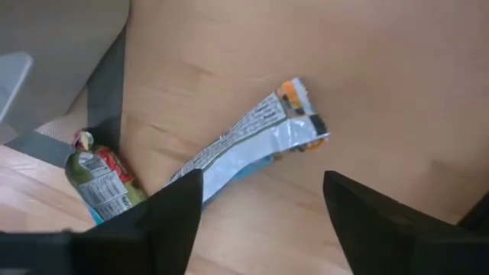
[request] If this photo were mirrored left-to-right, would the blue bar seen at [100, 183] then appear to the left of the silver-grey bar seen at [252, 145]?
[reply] No
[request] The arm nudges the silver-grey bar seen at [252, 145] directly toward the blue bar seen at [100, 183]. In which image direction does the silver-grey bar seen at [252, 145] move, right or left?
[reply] Left
